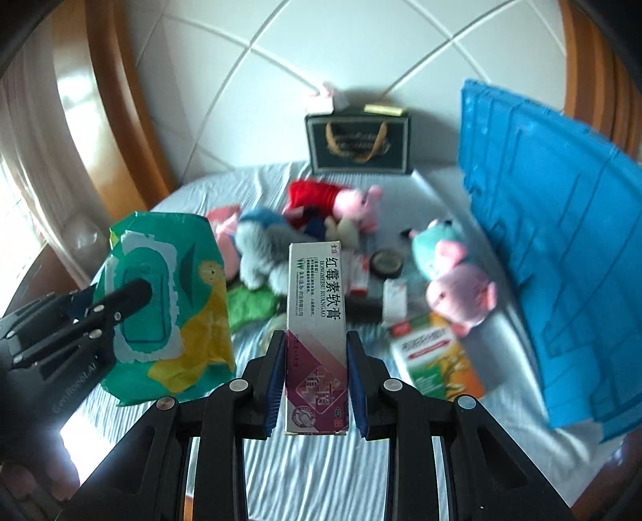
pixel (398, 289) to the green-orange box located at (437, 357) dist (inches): 4.4
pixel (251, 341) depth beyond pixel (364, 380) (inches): 10.1
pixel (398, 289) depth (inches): 13.2
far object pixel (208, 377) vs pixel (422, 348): pixel (422, 348)
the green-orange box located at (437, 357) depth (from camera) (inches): 10.5
